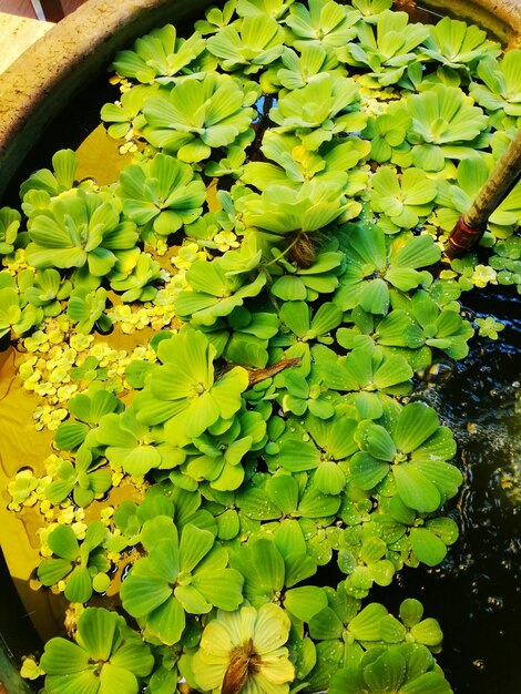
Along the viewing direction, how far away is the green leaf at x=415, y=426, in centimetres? Approx. 83.4 cm.
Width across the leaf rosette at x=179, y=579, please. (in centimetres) Approx. 10.0 cm.
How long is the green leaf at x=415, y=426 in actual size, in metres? Approx. 0.049 m.
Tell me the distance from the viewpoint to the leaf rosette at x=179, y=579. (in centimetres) Approx. 78.4 cm.
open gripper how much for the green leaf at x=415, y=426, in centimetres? Approx. 3.3 cm.
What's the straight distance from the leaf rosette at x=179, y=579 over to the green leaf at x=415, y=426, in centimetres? Approx. 25.9 cm.
